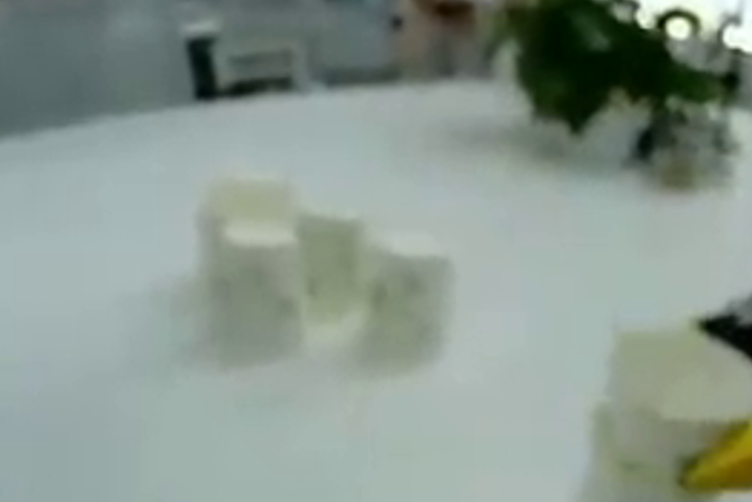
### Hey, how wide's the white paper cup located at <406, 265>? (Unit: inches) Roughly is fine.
2

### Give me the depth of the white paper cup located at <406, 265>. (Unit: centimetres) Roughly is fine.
39

